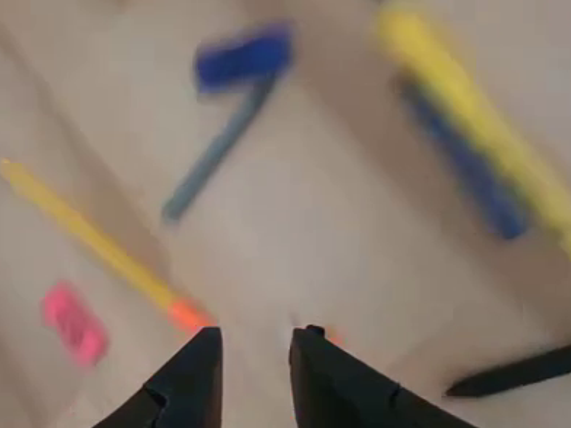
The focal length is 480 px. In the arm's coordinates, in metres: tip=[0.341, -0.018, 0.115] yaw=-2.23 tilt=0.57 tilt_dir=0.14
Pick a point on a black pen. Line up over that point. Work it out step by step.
Black pen: at (570, 357)
Where the gripper would land: (349, 311)
Gap right in the picture ≈ 0.085 m
Gap up in the picture ≈ -0.015 m
Picture right, in the arm's axes = (cos(yaw), sin(yaw)) = (cos(-2.23), sin(-2.23)) = (-0.612, -0.790)
Picture up, in the arm's axes = (-sin(yaw), cos(yaw)) = (0.790, -0.612)
Move = gap right * picture right + gap up * picture up = 0.085 * (-0.612, -0.790) + (-0.015) * (0.790, -0.612) = (-0.064, -0.058) m
Goal = tip + move = (0.341, -0.018) + (-0.064, -0.058) = (0.277, -0.076) m
Length of the move = sqrt((-0.064)^2 + (-0.058)^2) = 0.086 m
Already lined up (within 0.02 m)? 0.086 >= 0.02, so no
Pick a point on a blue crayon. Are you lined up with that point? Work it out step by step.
Blue crayon: at (242, 58)
Where the gripper would land: (349, 311)
Gap right in the picture ≈ -0.050 m
Gap up in the picture ≈ 0.126 m
Picture right, in the arm's axes = (cos(yaw), sin(yaw)) = (cos(-2.23), sin(-2.23)) = (-0.612, -0.790)
Picture up, in the arm's axes = (-sin(yaw), cos(yaw)) = (0.790, -0.612)
Move = gap right * picture right + gap up * picture up = -0.050 * (-0.612, -0.790) + 0.126 * (0.790, -0.612) = (0.130, -0.038) m
Goal = tip + move = (0.341, -0.018) + (0.130, -0.038) = (0.471, -0.056) m
Length of the move = sqrt(0.130^2 + (-0.038)^2) = 0.135 m
Lined up (within 0.02 m)? 0.135 >= 0.02, so no
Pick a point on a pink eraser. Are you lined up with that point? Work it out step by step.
Pink eraser: at (76, 323)
Where the gripper would land: (349, 311)
Gap right in the picture ≈ -0.154 m
Gap up in the picture ≈ -0.010 m
Picture right, in the arm's axes = (cos(yaw), sin(yaw)) = (cos(-2.23), sin(-2.23)) = (-0.612, -0.790)
Picture up, in the arm's axes = (-sin(yaw), cos(yaw)) = (0.790, -0.612)
Move = gap right * picture right + gap up * picture up = -0.154 * (-0.612, -0.790) + (-0.010) * (0.790, -0.612) = (0.086, 0.128) m
Goal = tip + move = (0.341, -0.018) + (0.086, 0.128) = (0.427, 0.110) m
Length of the move = sqrt(0.086^2 + 0.128^2) = 0.154 m
Lined up (within 0.02 m)? 0.154 >= 0.02, so no
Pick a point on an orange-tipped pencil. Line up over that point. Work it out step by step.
Orange-tipped pencil: at (96, 239)
Where the gripper would land: (349, 311)
Gap right in the picture ≈ -0.141 m
Gap up in the picture ≈ 0.038 m
Picture right, in the arm's axes = (cos(yaw), sin(yaw)) = (cos(-2.23), sin(-2.23)) = (-0.612, -0.790)
Picture up, in the arm's axes = (-sin(yaw), cos(yaw)) = (0.790, -0.612)
Move = gap right * picture right + gap up * picture up = -0.141 * (-0.612, -0.790) + 0.038 * (0.790, -0.612) = (0.116, 0.088) m
Goal = tip + move = (0.341, -0.018) + (0.116, 0.088) = (0.457, 0.070) m
Length of the move = sqrt(0.116^2 + 0.088^2) = 0.146 m
Already lined up (within 0.02 m)? 0.146 >= 0.02, so no
